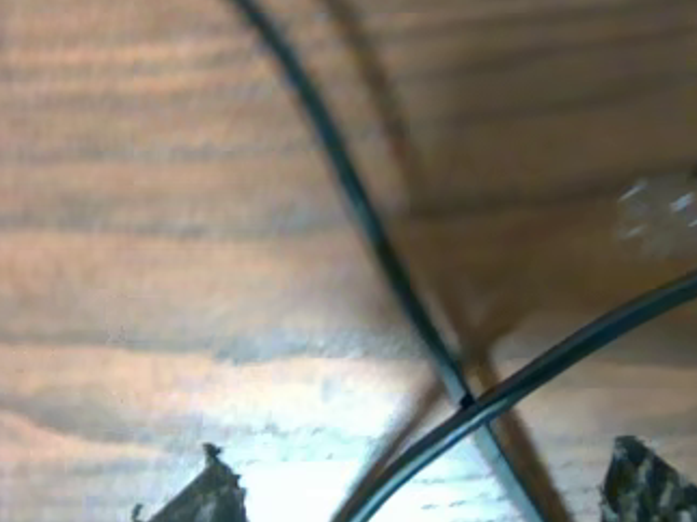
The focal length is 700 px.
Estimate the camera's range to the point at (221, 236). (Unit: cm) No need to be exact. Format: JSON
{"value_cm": 15}
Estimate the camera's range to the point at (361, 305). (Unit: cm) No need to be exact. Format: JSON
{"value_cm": 14}
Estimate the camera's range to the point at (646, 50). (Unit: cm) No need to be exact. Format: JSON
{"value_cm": 13}
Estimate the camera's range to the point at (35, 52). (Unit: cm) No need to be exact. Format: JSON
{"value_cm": 15}
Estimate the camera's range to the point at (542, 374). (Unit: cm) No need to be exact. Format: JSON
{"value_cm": 14}
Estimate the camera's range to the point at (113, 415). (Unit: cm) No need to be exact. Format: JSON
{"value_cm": 16}
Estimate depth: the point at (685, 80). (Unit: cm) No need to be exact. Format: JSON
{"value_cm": 13}
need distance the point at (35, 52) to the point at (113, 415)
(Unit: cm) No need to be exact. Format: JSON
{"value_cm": 8}
